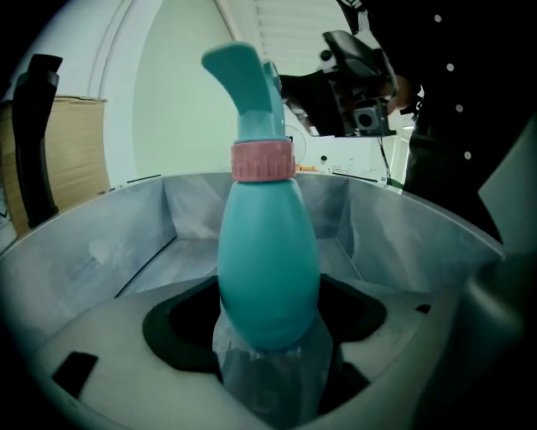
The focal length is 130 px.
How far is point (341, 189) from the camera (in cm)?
21.1
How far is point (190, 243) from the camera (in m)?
0.25
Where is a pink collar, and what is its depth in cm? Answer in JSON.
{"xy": [262, 162], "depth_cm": 5.3}
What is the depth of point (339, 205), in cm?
22.2
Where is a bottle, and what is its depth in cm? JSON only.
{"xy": [269, 260], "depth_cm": 5.6}
